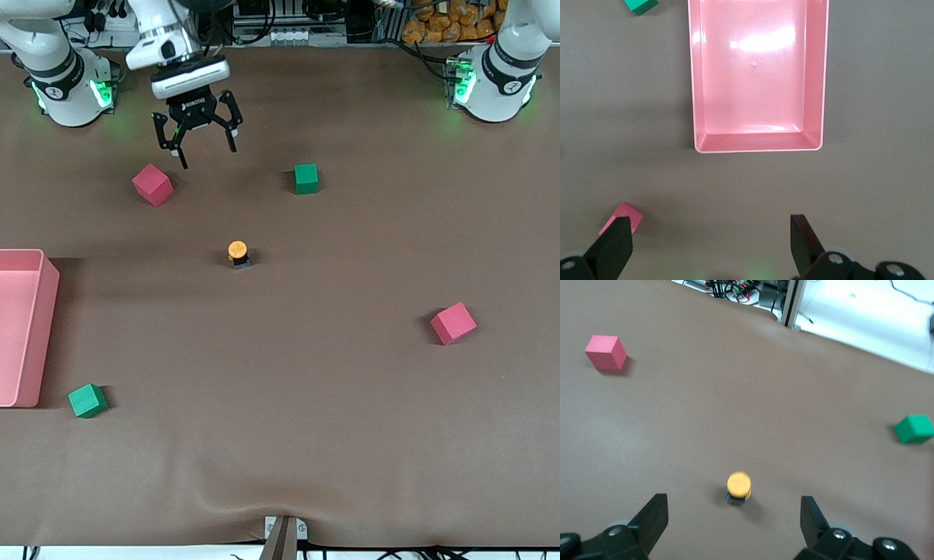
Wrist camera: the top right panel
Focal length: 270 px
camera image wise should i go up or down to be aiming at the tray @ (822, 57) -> up
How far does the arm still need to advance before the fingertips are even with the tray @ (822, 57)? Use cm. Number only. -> 33.4
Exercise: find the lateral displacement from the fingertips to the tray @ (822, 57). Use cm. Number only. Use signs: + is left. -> -18.0
